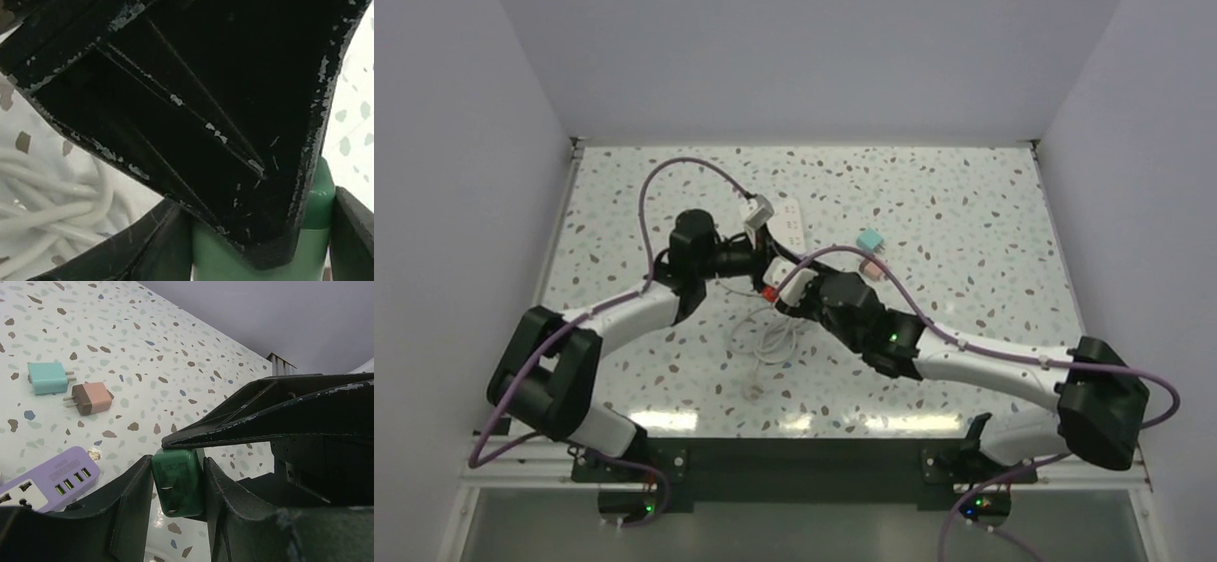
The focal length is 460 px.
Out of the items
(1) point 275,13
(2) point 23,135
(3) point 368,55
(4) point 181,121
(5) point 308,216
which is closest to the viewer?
(1) point 275,13

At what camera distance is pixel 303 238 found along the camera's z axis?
0.13 metres

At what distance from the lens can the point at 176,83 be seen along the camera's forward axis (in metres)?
0.09

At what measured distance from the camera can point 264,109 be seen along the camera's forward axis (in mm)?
94

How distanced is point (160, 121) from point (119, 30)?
23 millimetres

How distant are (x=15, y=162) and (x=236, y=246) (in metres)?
0.20

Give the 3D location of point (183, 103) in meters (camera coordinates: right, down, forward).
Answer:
(0.000, -0.008, 0.096)

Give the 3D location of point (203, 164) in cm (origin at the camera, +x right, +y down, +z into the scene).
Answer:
(0.4, 0.6, 10.8)

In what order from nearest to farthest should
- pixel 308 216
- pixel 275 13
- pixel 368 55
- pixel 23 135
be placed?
1. pixel 275 13
2. pixel 308 216
3. pixel 23 135
4. pixel 368 55

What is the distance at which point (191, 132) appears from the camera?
0.10m

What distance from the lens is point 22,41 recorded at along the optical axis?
0.09m

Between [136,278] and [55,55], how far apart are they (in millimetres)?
42

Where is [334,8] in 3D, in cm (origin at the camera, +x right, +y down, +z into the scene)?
(2.4, -2.2, 7.3)

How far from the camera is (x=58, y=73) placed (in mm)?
90

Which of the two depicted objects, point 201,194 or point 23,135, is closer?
point 201,194

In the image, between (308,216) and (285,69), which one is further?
(308,216)

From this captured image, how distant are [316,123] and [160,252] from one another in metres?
0.04

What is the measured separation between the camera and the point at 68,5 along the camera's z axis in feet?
0.27

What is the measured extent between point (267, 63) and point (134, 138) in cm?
3.6

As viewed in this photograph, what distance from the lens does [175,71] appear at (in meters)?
0.09

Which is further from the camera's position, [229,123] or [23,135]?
[23,135]

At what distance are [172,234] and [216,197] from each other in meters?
0.01

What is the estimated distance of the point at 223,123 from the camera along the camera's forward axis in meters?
0.10
